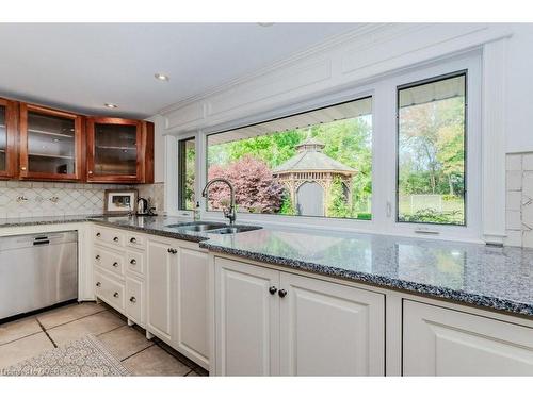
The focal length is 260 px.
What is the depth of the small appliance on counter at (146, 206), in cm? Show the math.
Edges: (136, 209), (156, 209)
True span ≈ 24.7 cm
Span in pixels = 156 - 136 = 20 px
Distance from the camera = focal length · true span / span in pixels = 260 · 24.7 / 20 = 321.1 cm
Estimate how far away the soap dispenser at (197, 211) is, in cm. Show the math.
Edges: (196, 201), (197, 221)
True span ≈ 20.2 cm
Span in pixels = √((197 - 196)² + (221 - 201)²) = 20 px
Distance from the camera = focal length · true span / span in pixels = 260 · 20.2 / 20 = 262.6 cm
